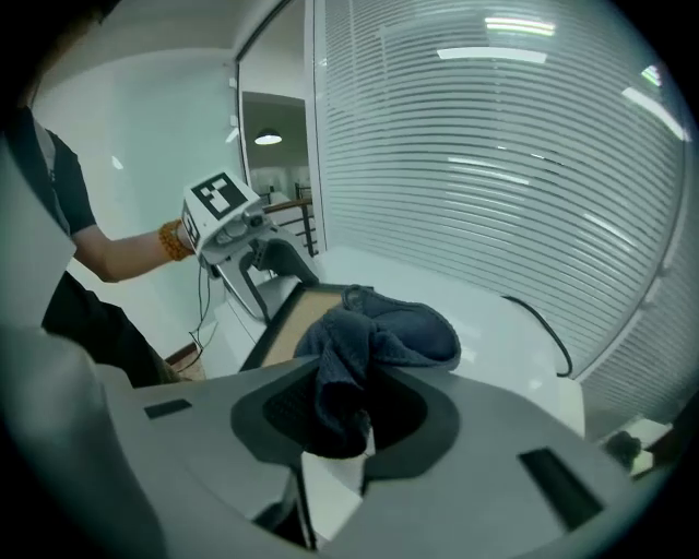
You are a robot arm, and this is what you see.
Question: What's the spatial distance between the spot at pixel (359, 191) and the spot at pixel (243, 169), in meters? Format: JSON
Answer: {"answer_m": 1.106}

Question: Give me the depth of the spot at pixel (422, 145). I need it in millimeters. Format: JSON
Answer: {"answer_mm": 322}

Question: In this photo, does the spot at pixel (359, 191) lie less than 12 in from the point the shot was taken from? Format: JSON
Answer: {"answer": false}

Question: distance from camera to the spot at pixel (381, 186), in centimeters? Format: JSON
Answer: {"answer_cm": 43.5}

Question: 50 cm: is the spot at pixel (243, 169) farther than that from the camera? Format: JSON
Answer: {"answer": true}

